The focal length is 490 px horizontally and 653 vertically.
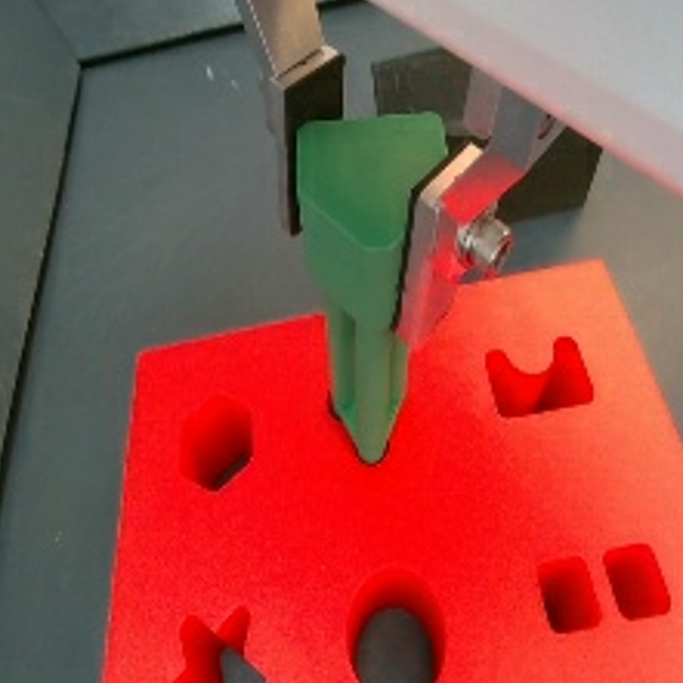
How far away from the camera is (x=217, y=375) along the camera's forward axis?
22.3 cm

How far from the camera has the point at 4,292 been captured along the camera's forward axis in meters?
0.30

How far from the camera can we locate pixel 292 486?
0.647 ft

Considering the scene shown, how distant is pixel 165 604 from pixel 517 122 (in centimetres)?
17.0

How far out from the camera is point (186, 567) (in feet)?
0.61

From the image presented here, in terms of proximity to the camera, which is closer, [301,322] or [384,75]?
[301,322]

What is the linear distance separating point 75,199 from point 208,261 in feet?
0.41

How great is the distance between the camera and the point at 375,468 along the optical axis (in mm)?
198

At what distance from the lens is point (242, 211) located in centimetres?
34.0

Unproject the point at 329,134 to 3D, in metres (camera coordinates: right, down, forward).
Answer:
(-0.004, -0.044, 0.137)

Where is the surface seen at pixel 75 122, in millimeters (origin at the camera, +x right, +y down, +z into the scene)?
(-225, -139, 404)

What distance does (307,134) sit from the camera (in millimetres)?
137

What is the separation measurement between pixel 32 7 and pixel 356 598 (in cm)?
45.0

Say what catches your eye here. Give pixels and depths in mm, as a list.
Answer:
- star [217,675]: 202 mm
- red block [517,514]: 185 mm

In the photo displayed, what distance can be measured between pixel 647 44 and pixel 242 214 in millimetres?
301

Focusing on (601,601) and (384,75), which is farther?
(384,75)

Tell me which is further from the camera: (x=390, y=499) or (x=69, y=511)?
(x=69, y=511)

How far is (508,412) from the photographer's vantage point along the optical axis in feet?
0.76
